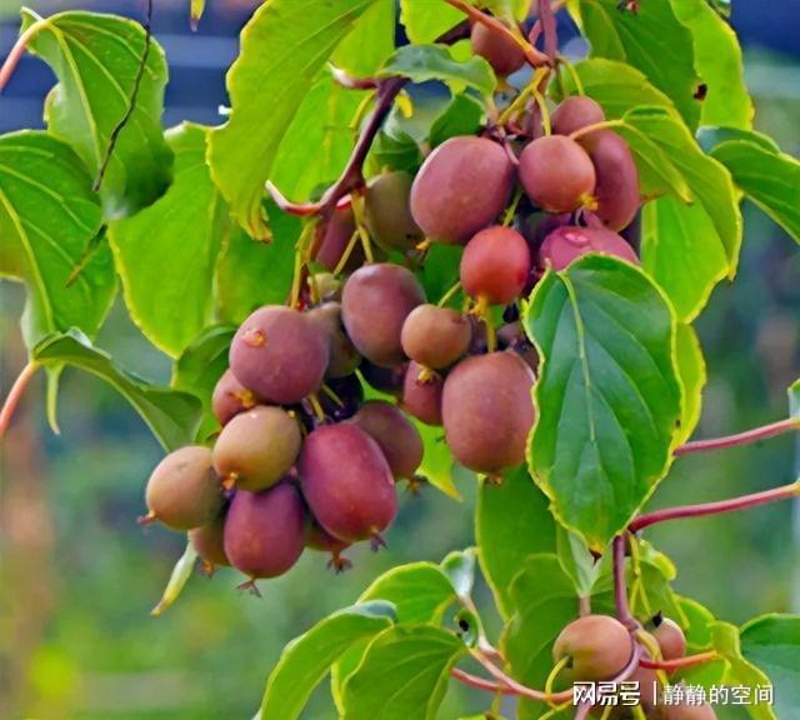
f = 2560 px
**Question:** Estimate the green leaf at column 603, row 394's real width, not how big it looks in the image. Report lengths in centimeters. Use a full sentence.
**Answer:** The width of the green leaf at column 603, row 394 is 3.4 centimeters.

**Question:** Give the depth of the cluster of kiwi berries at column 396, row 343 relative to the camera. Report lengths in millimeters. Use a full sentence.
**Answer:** The range from the camera to the cluster of kiwi berries at column 396, row 343 is 631 millimeters.

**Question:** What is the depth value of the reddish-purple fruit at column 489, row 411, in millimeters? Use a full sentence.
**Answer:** Measured from the camera, the reddish-purple fruit at column 489, row 411 is 604 millimeters away.

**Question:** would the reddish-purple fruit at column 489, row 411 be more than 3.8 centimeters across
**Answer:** nope

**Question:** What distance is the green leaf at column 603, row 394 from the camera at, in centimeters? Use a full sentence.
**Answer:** Relative to the camera, the green leaf at column 603, row 394 sits at a depth of 59.6 centimeters.

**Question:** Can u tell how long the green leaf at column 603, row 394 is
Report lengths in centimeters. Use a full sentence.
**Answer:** Measured along its longest side, the green leaf at column 603, row 394 is about 6.8 centimeters.

